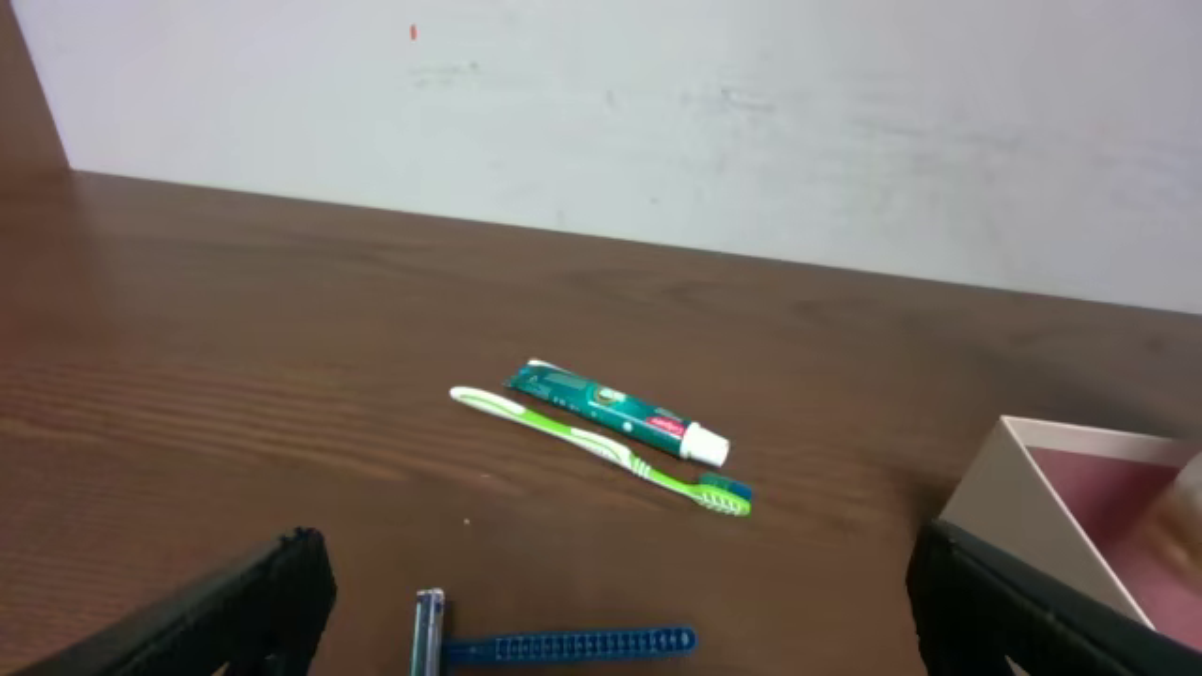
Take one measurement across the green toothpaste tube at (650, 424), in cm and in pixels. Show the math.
Physical size ≈ 14.1 cm
Edge pixels: (519, 371), (726, 455)
Size in pixels = sqrt((726 - 519)^2 + (455 - 371)^2) = 223 px
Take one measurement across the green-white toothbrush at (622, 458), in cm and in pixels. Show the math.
Physical size ≈ 18.3 cm
Edge pixels: (450, 397), (749, 504)
Size in pixels = sqrt((749 - 450)^2 + (504 - 397)^2) = 318 px
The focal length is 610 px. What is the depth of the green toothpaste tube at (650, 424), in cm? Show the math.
Distance from the camera = focal length * physical size / size in pixels = 610 * 14.1 / 223 = 38.6 cm
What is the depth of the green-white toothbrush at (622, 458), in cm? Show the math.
Distance from the camera = focal length * physical size / size in pixels = 610 * 18.3 / 318 = 35.1 cm
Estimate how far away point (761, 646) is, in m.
0.261
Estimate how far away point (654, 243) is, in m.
0.618
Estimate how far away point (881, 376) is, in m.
0.458
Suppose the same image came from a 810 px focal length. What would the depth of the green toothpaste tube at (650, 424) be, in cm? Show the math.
Distance from the camera = focal length * physical size / size in pixels = 810 * 14.1 / 223 = 51.2 cm
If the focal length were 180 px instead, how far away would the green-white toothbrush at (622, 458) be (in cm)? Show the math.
Distance from the camera = focal length * physical size / size in pixels = 180 * 18.3 / 318 = 10.4 cm
